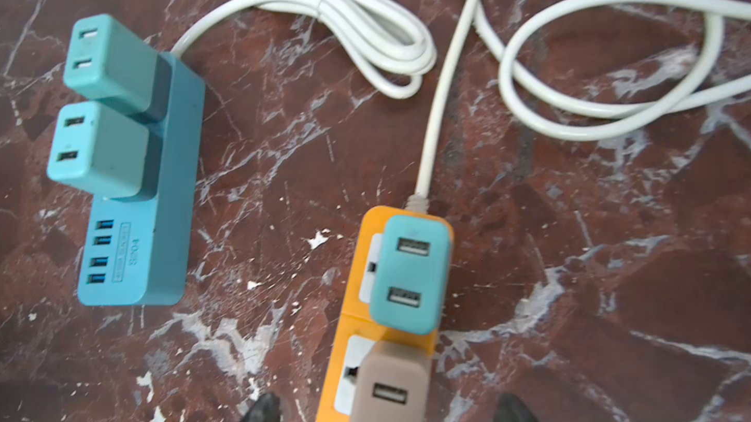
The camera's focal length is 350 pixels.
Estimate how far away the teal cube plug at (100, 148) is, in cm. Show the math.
Real size: about 4.3 cm
Edges: (91, 192), (109, 108)
Apparent size = sqrt((109 - 91)^2 + (192 - 108)^2) = 86 px
Depth = focal length * real size / apparent size = 350 * 4.3 / 86 = 17.5 cm
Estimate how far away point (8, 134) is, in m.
0.298
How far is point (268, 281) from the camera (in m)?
0.225
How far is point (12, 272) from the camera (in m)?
0.265
